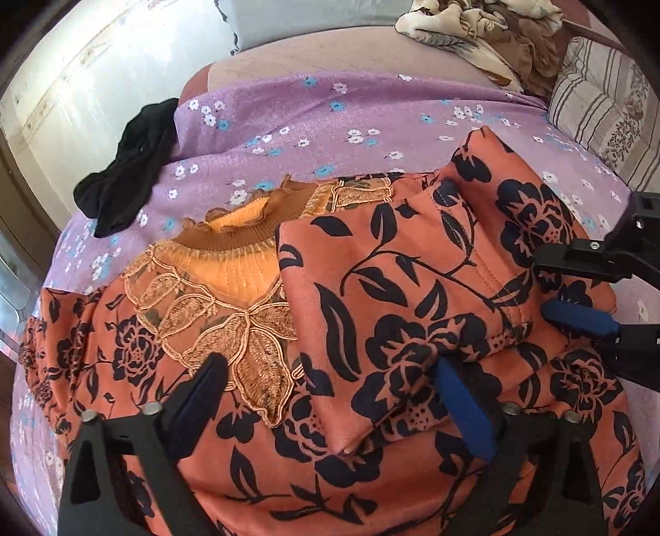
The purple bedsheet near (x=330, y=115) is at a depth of 36.7 centimeters.
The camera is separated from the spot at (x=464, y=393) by 7.7 centimeters.
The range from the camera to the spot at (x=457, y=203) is 13.1 centimeters.
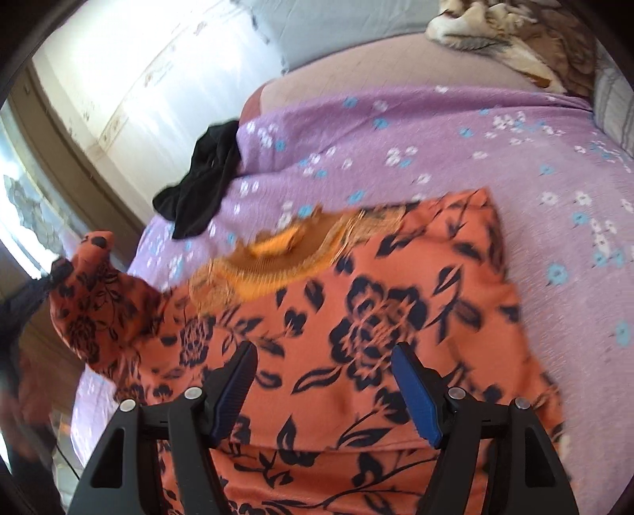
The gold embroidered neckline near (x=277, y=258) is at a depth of 25.8 centimeters.
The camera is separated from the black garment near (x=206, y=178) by 49.0 centimeters.
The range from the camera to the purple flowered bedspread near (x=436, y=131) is 31.1 centimeters.
